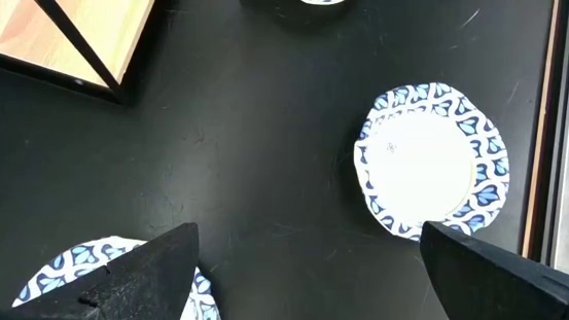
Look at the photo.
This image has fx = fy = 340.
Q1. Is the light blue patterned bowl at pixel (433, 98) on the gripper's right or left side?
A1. right

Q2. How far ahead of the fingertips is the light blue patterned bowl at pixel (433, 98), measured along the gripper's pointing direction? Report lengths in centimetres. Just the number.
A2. 30.4

